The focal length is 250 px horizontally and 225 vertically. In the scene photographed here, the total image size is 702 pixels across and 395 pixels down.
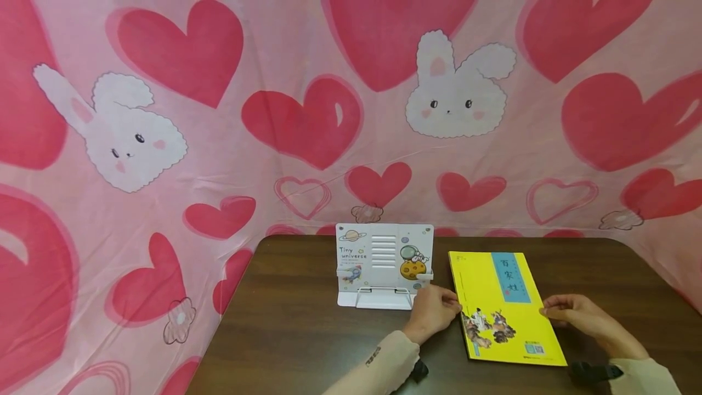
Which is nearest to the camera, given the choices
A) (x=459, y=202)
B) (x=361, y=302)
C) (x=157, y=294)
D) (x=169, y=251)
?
(x=157, y=294)

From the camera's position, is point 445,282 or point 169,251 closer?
point 169,251

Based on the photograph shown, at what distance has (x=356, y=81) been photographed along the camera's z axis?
461mm

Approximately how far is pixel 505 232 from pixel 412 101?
1.604 ft

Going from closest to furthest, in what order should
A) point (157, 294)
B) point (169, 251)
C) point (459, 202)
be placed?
1. point (157, 294)
2. point (169, 251)
3. point (459, 202)

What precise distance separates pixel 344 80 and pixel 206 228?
1.511 ft

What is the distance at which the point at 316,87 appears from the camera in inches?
19.05

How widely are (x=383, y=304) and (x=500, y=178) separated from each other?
1.350 feet

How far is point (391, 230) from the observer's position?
1.793ft

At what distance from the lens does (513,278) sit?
1.826 ft

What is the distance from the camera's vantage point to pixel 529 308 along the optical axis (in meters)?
0.513

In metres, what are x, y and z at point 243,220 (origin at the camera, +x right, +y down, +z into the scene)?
(-0.267, 0.066, 0.626)

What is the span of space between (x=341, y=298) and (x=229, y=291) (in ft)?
0.959

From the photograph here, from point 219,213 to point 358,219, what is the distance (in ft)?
1.126

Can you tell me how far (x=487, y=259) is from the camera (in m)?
0.592

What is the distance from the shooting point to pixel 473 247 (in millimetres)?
696

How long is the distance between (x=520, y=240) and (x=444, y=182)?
1.049 feet

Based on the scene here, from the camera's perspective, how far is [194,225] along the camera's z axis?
1.813 ft

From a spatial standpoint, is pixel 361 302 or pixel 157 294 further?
pixel 361 302

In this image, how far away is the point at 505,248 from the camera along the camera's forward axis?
695mm

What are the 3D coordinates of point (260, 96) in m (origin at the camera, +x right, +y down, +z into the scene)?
(-0.161, -0.197, 0.450)

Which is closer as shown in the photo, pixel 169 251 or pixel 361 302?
pixel 169 251

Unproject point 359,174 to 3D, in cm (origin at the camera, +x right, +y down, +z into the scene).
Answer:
(1.9, -5.6, 60.6)
